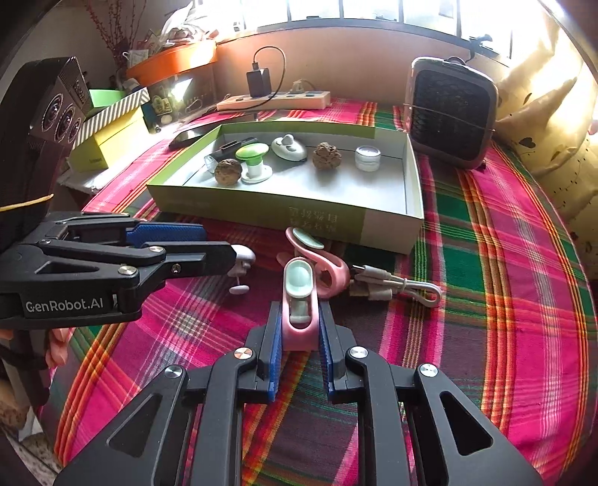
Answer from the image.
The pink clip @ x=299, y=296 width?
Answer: 17mm
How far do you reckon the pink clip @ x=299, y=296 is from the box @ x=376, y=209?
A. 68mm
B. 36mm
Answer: A.
